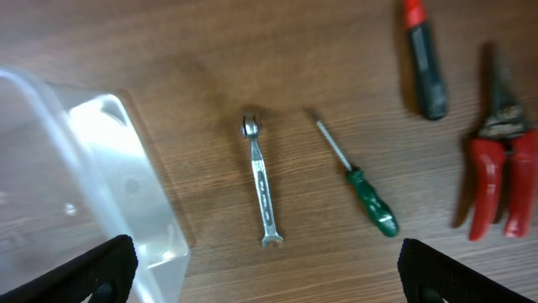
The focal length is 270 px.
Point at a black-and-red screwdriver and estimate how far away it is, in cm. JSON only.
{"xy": [432, 98], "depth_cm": 21.4}
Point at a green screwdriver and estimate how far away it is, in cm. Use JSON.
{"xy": [378, 209], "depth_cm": 23.4}
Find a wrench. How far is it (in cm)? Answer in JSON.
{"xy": [250, 126], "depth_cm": 19.8}
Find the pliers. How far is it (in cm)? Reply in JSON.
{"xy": [503, 142], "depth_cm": 23.2}
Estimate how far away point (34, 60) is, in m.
0.215
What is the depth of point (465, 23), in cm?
21.9
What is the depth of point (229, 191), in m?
0.243
